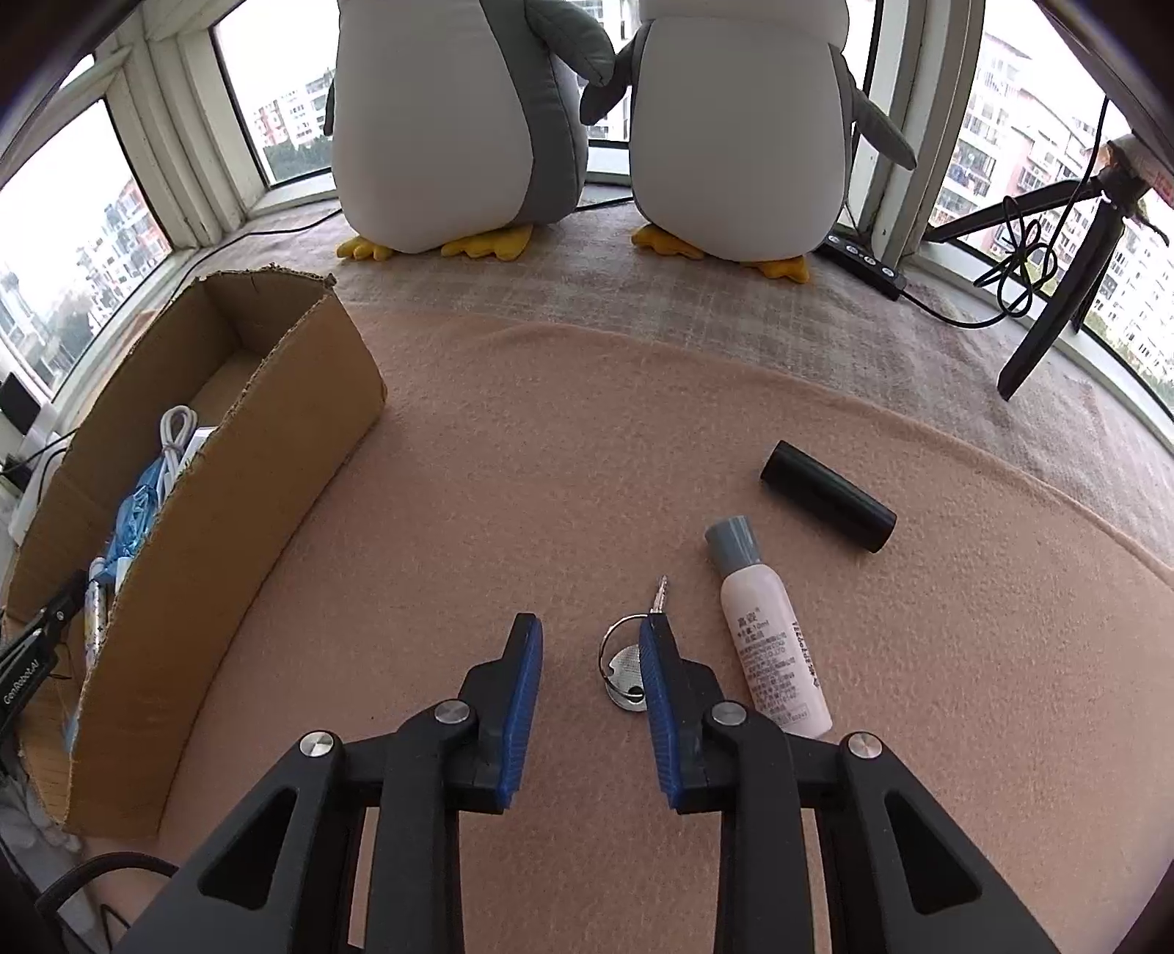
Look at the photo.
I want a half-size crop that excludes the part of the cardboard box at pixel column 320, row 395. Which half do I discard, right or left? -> Left
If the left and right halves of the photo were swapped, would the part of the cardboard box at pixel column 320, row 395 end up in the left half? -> No
